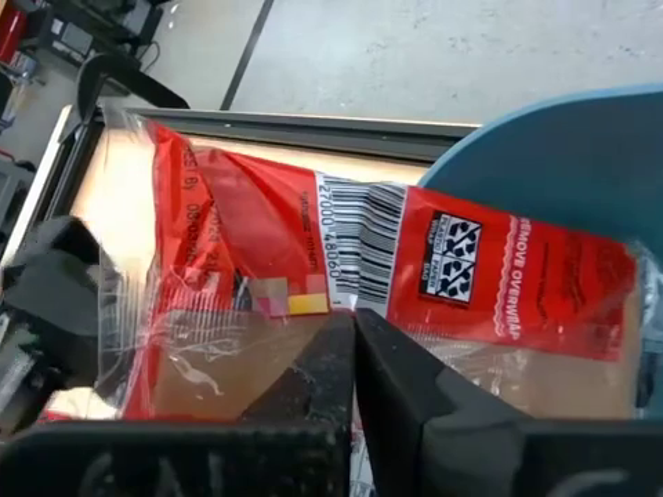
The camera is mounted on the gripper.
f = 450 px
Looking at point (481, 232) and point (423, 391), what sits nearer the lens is point (423, 391).
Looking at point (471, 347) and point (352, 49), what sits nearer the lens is point (471, 347).
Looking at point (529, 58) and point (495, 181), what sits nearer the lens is point (495, 181).
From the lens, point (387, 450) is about 8 cm away.
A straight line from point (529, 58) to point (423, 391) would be 126 cm long.
